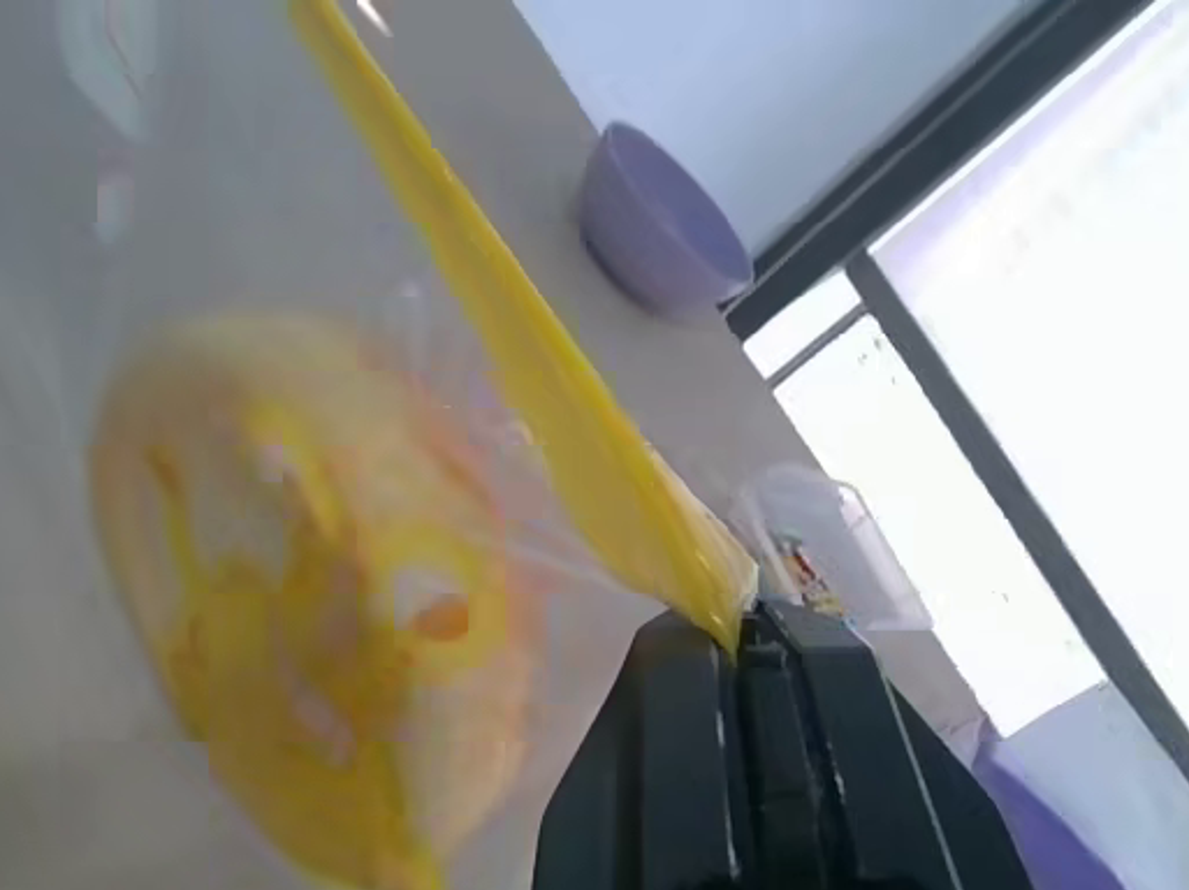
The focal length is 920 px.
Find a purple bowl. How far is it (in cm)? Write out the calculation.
Position in the image: (657, 230)
Opposite edges: (588, 164), (724, 300)
Size in the image = √((724 - 588)² + (300 - 164)²) = 192 px
Physical size ≈ 11.6 cm
Depth = focal length · physical size / size in the image = 920 · 11.6 / 192 = 55.6 cm
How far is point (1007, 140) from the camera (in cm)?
81.4
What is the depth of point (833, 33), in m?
0.840
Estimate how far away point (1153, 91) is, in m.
0.760
